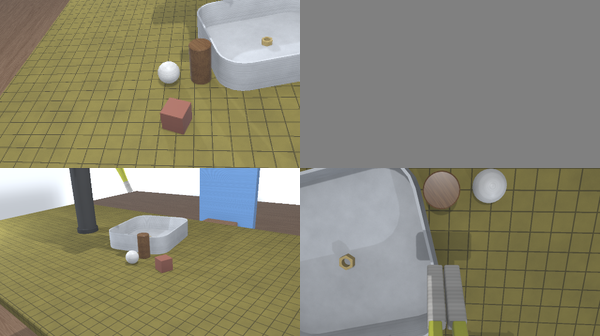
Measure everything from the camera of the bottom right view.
lateral offset of the ball from the gripper fingers, in mm? A rough figure will do. Right: 63 millimetres.
Is the ball still farther away than 70 millimetres along the line the tool tip is pointing? Yes or no? Yes.
Please find the distance between the cylinder and the gripper's fingertips. Use mm. A rough figure will do. 134 millimetres.
Q: how far are the fingertips from the bin, in mm? A rough figure will do. 256 millimetres.
Looking at the gripper, is the nut off to its left or its right? Left.
How far ahead of your fingertips is the nut, counting only the way the gripper faces, in mm? A rough figure will do. 155 millimetres.
